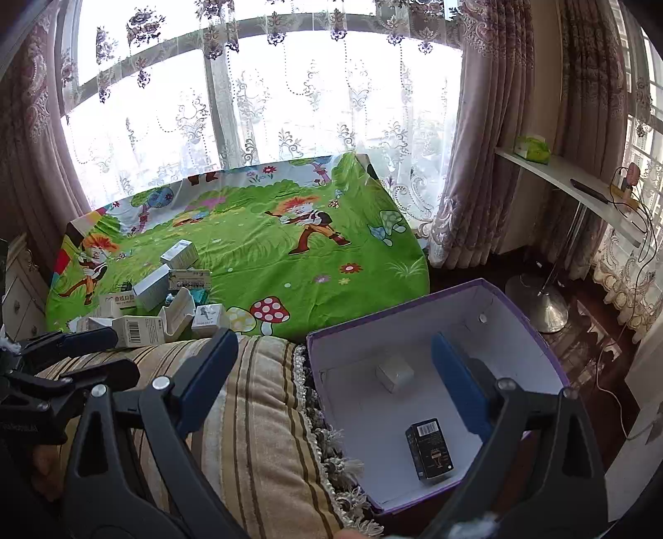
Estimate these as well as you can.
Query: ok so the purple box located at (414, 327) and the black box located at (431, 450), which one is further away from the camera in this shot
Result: The purple box
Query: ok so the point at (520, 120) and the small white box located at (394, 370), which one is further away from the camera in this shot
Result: The point at (520, 120)
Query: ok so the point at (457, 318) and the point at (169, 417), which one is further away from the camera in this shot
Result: The point at (457, 318)
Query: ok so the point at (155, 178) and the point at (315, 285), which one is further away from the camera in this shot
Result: The point at (155, 178)
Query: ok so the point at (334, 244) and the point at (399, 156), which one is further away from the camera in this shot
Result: The point at (399, 156)
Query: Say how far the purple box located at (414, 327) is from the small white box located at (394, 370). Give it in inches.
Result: 3.2 in
